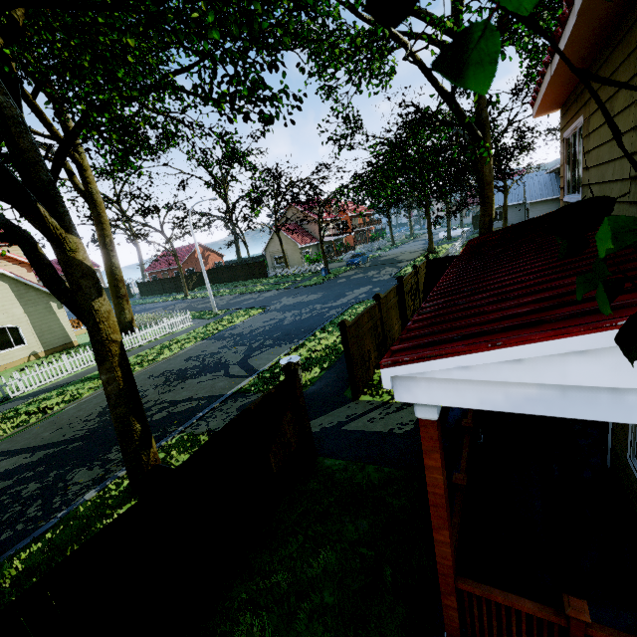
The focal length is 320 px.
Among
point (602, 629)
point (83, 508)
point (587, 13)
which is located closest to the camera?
point (602, 629)

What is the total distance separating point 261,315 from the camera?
22.3m

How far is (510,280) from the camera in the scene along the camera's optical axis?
10.4 feet

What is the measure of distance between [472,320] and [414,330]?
1.68 ft

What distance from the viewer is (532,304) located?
7.54 feet

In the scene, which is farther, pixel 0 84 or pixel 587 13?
pixel 0 84

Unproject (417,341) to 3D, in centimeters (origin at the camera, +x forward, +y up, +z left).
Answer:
(240, -18, -75)

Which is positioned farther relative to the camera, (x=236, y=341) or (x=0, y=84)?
(x=236, y=341)

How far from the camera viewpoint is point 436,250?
38.0m

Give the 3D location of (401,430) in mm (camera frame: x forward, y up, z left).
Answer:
(6992, -2458, -1825)

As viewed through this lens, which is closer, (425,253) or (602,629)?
(602,629)

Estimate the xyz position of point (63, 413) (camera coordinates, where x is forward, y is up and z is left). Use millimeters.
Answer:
(12188, -3637, 9769)

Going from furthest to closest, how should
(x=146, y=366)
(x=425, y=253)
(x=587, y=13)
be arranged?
1. (x=425, y=253)
2. (x=146, y=366)
3. (x=587, y=13)

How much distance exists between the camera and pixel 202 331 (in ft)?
66.9

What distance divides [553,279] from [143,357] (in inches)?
734

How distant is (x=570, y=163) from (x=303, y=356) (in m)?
9.68

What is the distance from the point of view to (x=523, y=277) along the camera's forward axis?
3.09 meters

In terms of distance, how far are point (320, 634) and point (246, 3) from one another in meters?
9.00

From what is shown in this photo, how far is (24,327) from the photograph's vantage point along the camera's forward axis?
20.9 metres

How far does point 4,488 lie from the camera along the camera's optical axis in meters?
8.16

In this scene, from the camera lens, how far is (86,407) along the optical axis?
12.3 meters

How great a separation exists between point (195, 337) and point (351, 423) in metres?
14.5

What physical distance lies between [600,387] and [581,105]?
20.0 feet
